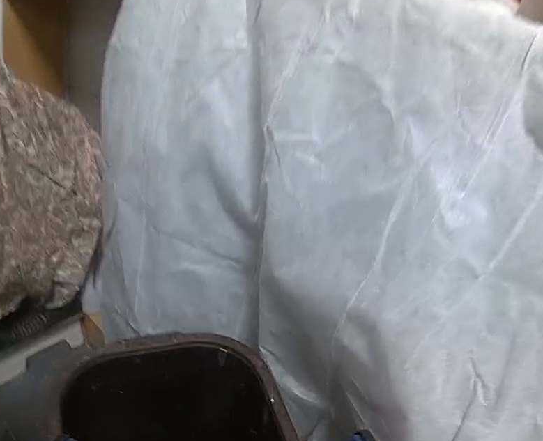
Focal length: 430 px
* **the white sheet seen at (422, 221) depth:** 296 millimetres.
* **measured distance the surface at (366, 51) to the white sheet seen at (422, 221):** 142 millimetres.
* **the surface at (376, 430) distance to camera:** 333 millimetres.
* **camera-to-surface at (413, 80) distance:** 302 millimetres.
